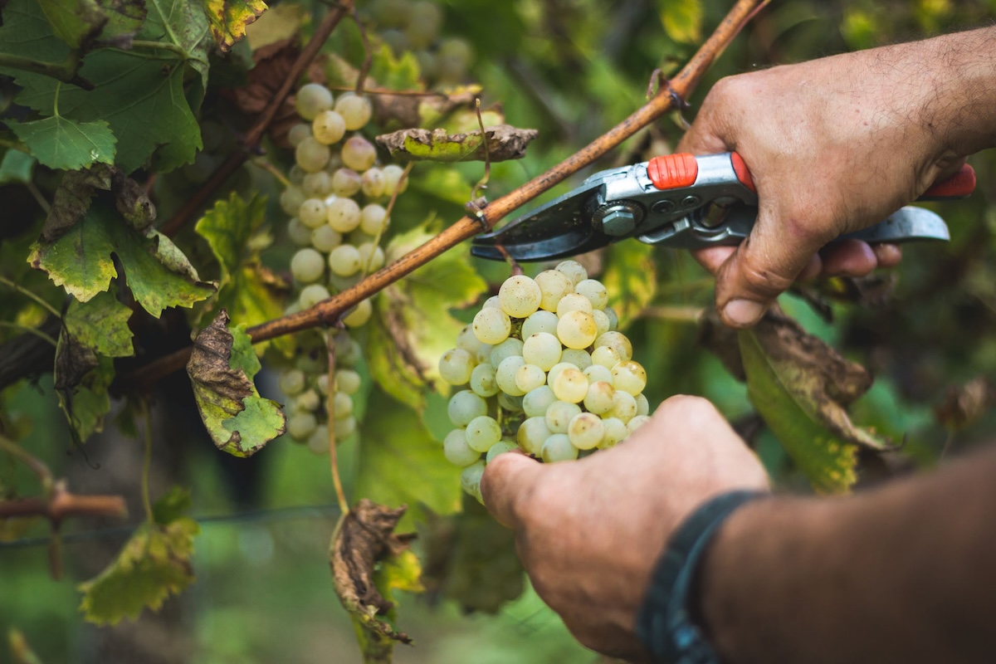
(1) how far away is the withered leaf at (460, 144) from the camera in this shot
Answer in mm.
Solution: 444 mm.
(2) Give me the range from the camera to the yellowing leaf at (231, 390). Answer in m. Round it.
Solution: 0.43 m.
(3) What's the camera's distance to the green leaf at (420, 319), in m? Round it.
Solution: 0.53 m.
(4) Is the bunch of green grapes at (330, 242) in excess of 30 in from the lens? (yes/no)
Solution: No.
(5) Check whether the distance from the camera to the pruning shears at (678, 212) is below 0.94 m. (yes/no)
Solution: Yes.
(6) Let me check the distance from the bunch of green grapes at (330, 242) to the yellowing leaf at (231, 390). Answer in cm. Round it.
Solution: 10 cm.
